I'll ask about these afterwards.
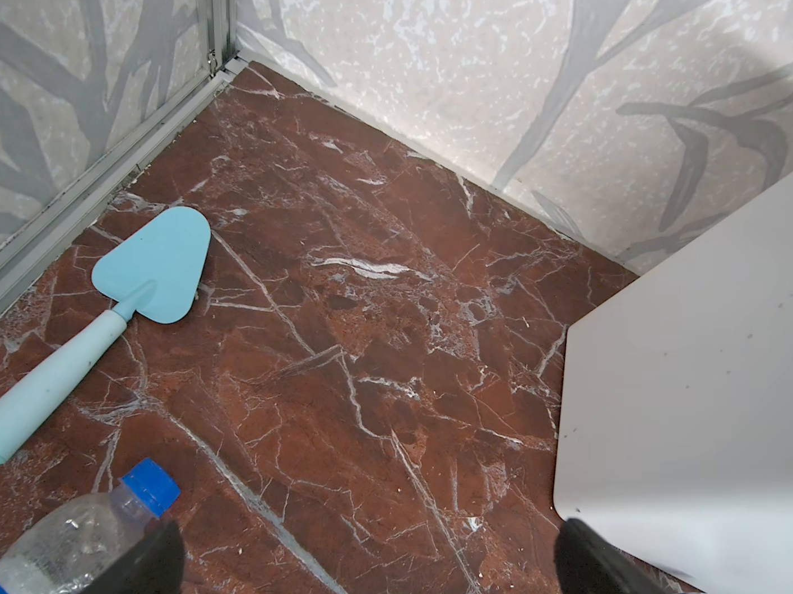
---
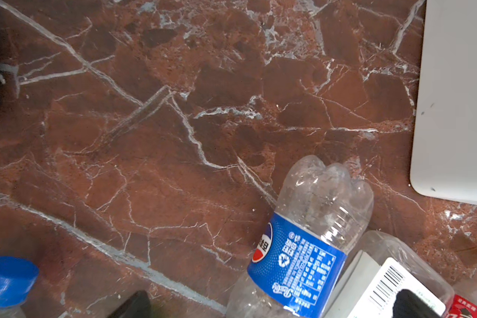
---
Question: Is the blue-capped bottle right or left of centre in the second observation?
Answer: Right.

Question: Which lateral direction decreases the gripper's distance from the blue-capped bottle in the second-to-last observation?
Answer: Left.

